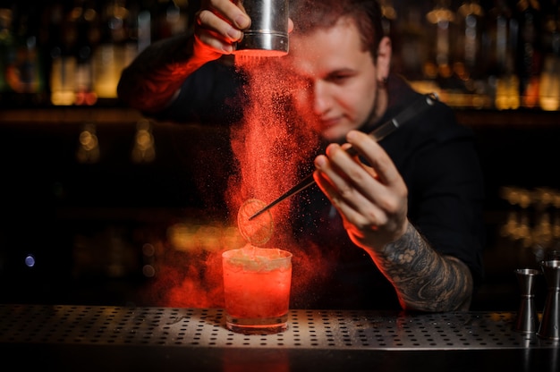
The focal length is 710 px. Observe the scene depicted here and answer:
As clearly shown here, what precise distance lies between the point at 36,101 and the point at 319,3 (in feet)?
5.49

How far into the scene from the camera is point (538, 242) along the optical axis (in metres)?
3.34

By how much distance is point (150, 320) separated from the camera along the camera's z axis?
1602mm

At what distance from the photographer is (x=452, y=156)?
2344 mm

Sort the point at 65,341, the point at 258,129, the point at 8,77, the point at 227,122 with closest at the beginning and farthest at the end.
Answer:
1. the point at 65,341
2. the point at 258,129
3. the point at 227,122
4. the point at 8,77

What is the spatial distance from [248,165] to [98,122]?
1973 millimetres

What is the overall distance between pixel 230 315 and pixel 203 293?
0.58 meters

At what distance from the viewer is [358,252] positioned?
2.36 meters

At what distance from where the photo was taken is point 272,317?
1479mm

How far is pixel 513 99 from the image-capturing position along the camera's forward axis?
3209 millimetres

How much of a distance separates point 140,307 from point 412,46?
2.16 m

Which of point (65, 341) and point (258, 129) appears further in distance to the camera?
point (258, 129)

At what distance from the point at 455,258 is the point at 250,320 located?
0.75 meters

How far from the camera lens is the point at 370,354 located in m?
1.37

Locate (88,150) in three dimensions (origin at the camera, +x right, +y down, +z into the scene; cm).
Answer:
(-103, -19, 380)

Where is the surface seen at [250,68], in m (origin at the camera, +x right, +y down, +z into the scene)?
(-0.08, -0.34, 2.05)

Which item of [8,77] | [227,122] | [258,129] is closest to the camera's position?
[258,129]

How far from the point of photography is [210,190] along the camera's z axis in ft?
7.09

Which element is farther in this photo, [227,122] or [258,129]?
[227,122]

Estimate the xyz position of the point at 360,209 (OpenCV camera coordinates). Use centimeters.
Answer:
(17, 5, 145)

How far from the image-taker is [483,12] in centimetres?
337

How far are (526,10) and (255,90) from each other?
194 cm
